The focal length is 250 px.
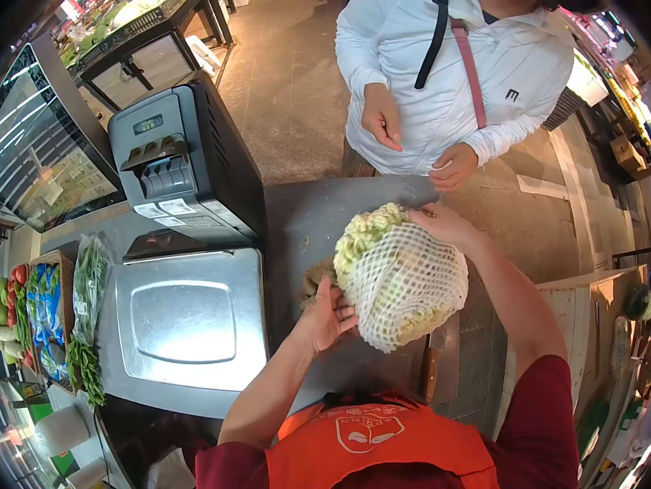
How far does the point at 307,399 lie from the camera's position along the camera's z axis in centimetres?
45.5

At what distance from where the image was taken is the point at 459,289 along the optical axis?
17.07 inches

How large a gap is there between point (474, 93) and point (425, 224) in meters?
0.270

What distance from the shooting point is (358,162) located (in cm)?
78.4

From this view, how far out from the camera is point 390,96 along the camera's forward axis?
0.379 m

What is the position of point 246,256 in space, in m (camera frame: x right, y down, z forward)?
(-0.134, 0.019, 0.413)

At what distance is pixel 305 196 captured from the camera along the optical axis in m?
0.549

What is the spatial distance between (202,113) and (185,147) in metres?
0.035

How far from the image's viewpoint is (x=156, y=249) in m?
0.456

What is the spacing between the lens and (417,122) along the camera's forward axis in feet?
1.454

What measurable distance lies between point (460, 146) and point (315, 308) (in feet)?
1.420

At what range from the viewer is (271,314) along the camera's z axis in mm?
472

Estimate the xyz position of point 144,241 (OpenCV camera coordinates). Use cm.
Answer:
(-40.7, -1.4, 45.8)

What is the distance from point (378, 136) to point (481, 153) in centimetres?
25.3

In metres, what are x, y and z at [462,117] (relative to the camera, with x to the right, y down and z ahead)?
(0.267, -0.254, 0.391)

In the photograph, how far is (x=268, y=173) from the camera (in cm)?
132.7

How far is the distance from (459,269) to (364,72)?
416mm

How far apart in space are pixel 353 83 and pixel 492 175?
57.81 inches
